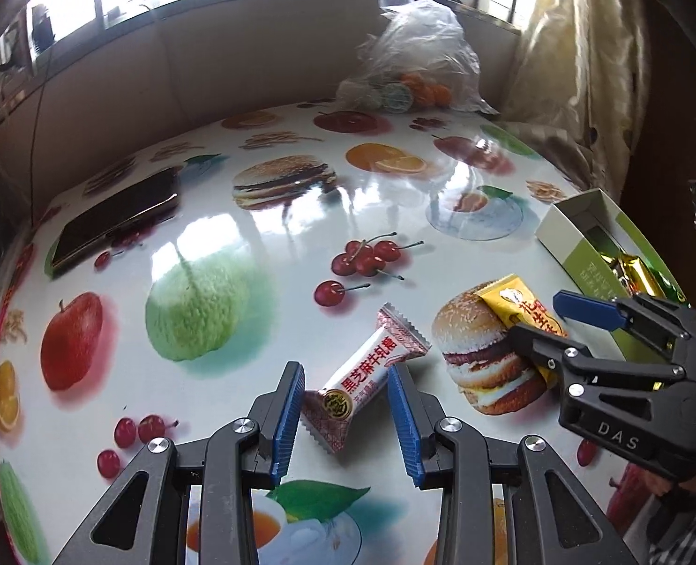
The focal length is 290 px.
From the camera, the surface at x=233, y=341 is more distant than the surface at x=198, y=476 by 9.0 cm.
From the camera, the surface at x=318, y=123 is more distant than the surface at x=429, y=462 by 26.1 cm.
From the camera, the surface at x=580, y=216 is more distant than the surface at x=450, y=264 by 4.7 cm.
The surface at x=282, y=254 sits 18.8 cm from the camera.
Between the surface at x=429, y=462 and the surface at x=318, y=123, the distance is 36.6 cm.
